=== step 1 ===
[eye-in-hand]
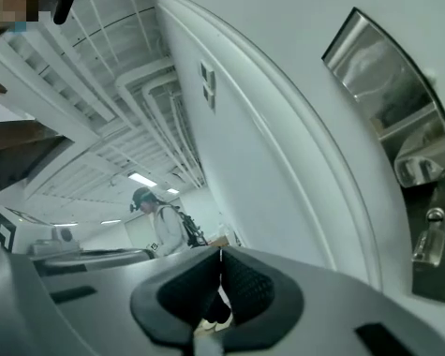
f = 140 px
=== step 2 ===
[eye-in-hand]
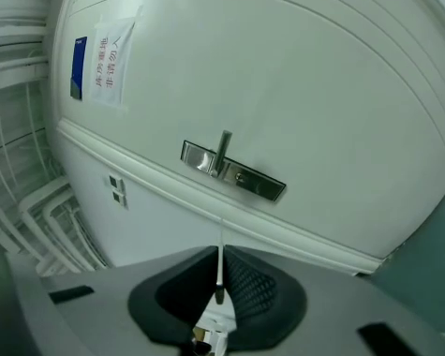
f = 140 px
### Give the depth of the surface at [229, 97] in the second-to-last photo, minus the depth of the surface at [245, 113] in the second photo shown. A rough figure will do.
5 cm

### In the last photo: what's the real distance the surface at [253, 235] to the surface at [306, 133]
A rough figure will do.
39 cm

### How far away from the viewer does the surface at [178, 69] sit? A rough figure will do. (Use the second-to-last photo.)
92 cm

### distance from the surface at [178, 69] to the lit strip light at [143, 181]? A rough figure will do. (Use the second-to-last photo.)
254 cm

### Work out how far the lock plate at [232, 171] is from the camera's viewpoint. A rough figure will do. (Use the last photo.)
41 cm

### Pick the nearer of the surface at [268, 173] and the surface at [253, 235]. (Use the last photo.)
the surface at [268, 173]

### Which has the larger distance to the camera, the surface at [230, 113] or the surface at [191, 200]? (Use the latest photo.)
the surface at [191, 200]

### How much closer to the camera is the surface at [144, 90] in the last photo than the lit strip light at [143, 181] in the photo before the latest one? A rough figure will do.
248 cm

